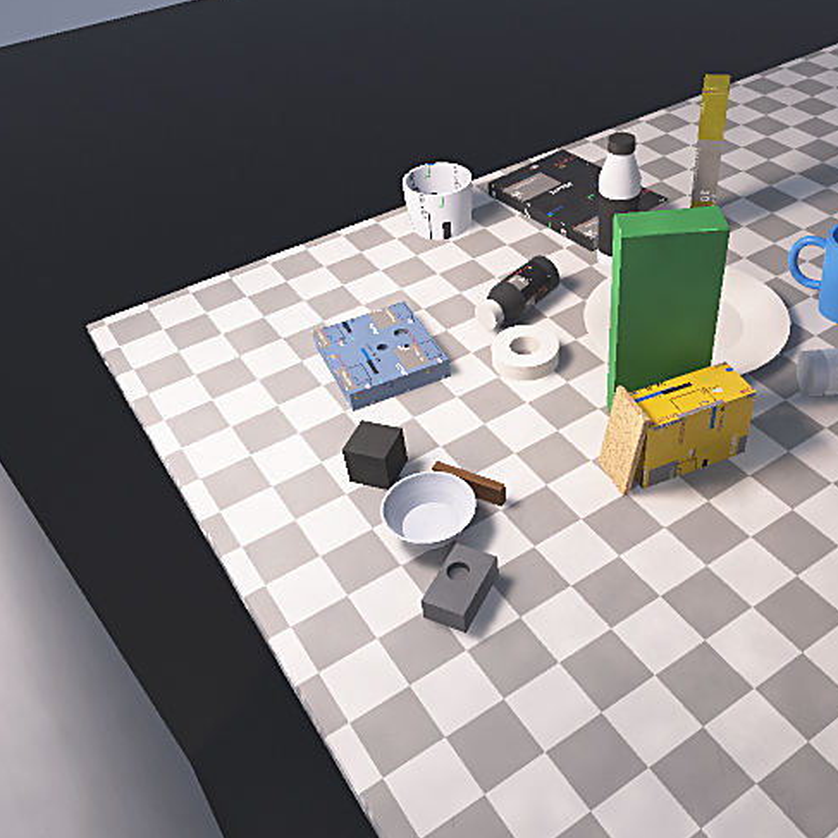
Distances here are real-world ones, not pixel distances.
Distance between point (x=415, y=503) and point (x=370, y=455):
5.8 centimetres
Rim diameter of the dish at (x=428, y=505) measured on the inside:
7.7 centimetres
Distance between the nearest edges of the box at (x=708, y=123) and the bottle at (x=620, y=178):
7.9 centimetres
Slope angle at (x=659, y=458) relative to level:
90 deg
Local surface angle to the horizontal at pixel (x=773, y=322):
9 deg
